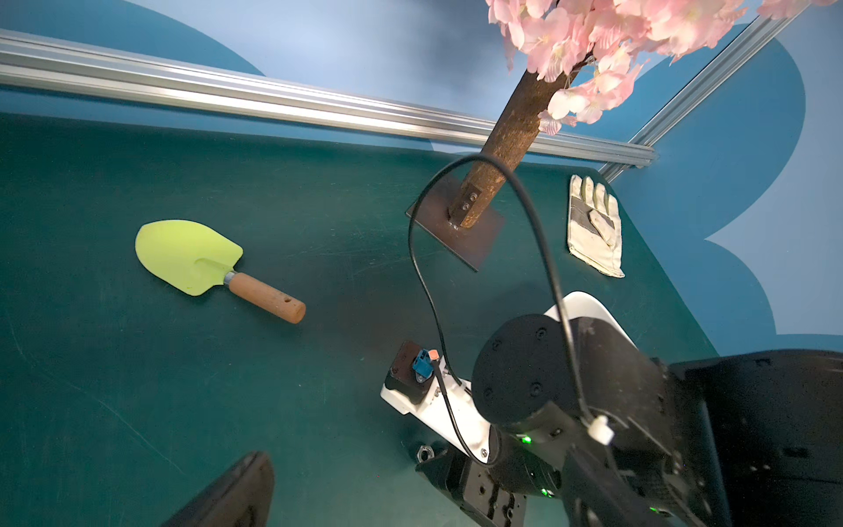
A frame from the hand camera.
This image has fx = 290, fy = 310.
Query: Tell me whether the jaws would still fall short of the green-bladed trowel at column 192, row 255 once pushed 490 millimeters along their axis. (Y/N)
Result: N
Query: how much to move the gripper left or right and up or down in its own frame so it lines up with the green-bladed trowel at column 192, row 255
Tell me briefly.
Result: Go 235 millimeters to the left and 27 millimeters down.
